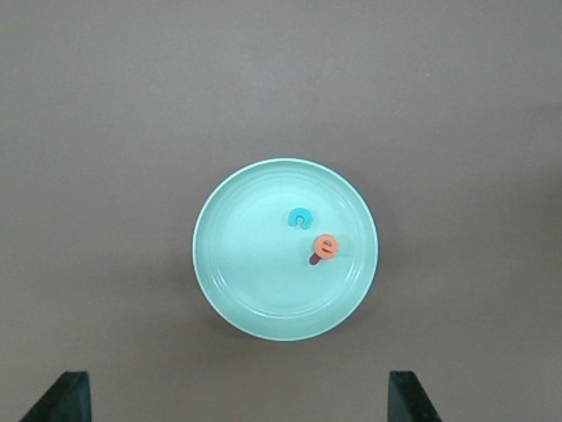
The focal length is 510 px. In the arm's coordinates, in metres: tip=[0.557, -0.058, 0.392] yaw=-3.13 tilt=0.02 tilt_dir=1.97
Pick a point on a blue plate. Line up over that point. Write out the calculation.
Blue plate: at (258, 277)
Where the gripper would land: (260, 209)
Offset right in the picture ≈ -0.004 m
Offset up in the picture ≈ -0.075 m
Picture right, in the arm's axes = (cos(yaw), sin(yaw)) = (cos(-3.13), sin(-3.13)) = (-1.000, -0.012)
Picture up, in the arm's axes = (-sin(yaw), cos(yaw)) = (0.012, -1.000)
Move = offset right × picture right + offset up × picture up = -0.004 × (-1.000, -0.012) + (-0.075) × (0.012, -1.000) = (0.003, 0.075) m
New position = tip + move = (0.557, -0.058) + (0.003, 0.075) = (0.560, 0.017) m
Length of the move = √(0.003² + 0.075²) = 0.075 m
Lined up to begin with (within 0.02 m)? 0.075 ≥ 0.02, so no
